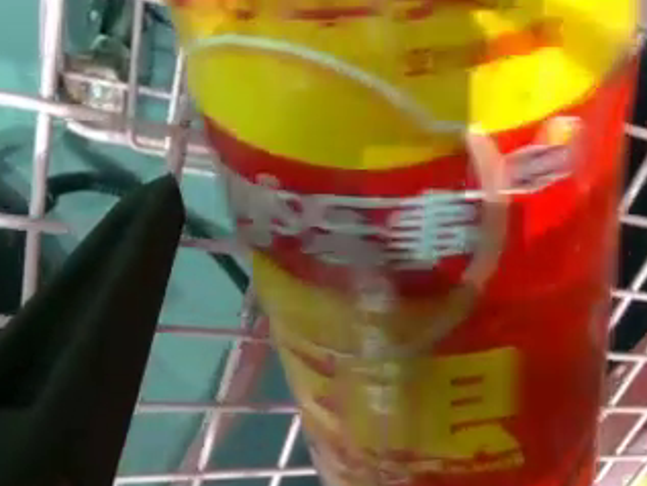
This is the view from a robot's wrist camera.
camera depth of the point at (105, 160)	26.7 in
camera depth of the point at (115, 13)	23.3 in
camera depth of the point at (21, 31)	25.6 in
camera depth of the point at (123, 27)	23.7 in
